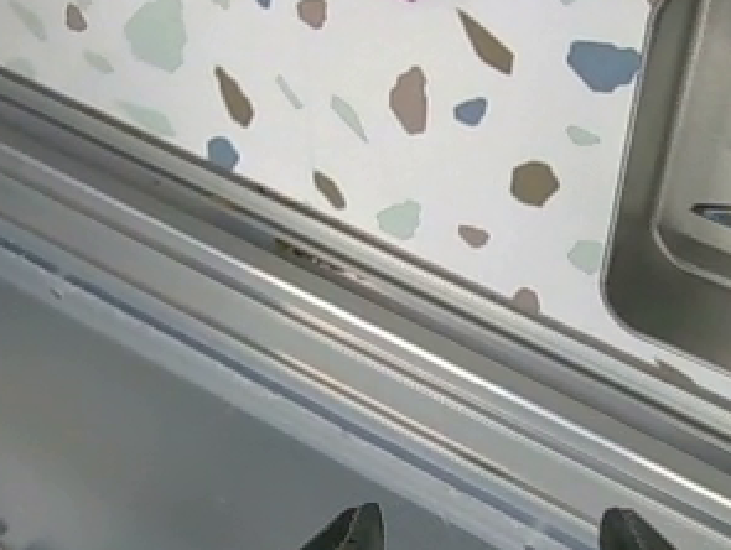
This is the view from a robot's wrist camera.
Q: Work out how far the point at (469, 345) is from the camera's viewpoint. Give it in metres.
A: 0.317 metres
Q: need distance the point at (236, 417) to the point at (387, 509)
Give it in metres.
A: 0.079 metres
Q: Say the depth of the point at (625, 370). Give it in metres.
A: 0.275 metres
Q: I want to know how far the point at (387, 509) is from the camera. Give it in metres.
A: 0.405 metres
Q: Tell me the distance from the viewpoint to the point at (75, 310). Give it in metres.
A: 0.457 metres
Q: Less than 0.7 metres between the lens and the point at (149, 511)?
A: yep
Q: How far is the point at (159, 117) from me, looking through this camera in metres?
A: 0.338 metres
